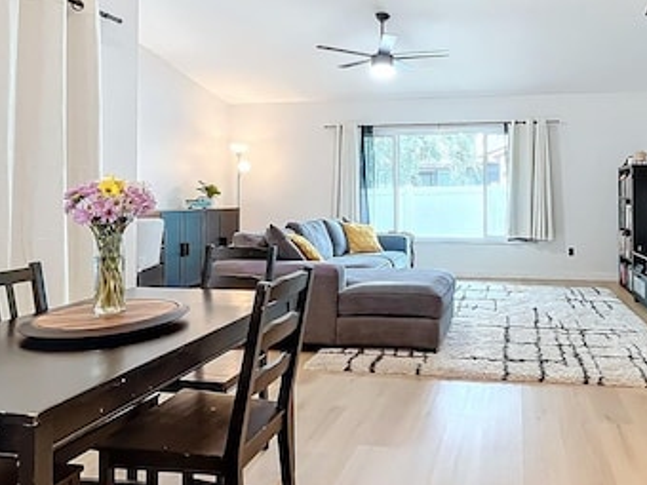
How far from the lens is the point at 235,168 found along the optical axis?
27.0 ft

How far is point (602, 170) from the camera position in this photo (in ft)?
21.1

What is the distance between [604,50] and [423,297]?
11.9ft

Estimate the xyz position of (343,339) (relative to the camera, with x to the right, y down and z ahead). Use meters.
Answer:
(0.17, 0.66, 3.89)

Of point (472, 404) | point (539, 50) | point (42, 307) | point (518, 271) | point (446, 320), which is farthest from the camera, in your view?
point (518, 271)

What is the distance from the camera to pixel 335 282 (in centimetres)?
391

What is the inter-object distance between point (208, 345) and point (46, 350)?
362 mm

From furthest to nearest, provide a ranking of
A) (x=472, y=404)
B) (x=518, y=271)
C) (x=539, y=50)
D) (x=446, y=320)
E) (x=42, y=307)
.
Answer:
(x=518, y=271), (x=539, y=50), (x=446, y=320), (x=472, y=404), (x=42, y=307)

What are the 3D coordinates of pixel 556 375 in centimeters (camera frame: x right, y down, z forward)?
(138, 79, 308)

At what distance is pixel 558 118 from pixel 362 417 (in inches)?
209

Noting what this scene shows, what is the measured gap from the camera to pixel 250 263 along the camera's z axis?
429 centimetres

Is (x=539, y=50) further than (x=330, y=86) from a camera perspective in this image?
No

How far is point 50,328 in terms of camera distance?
5.36ft

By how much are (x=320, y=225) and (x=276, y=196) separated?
7.92 ft

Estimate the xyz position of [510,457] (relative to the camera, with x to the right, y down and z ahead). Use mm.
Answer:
(785, 893, 2225)

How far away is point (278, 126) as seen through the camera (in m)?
7.98

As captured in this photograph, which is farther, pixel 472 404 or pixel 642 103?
pixel 642 103

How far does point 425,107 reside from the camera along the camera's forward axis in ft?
23.5

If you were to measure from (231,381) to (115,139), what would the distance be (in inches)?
68.8

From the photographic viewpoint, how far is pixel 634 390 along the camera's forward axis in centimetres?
283

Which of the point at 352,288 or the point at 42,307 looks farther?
the point at 352,288

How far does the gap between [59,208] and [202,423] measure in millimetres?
1373

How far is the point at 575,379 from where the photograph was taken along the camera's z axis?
3004 millimetres
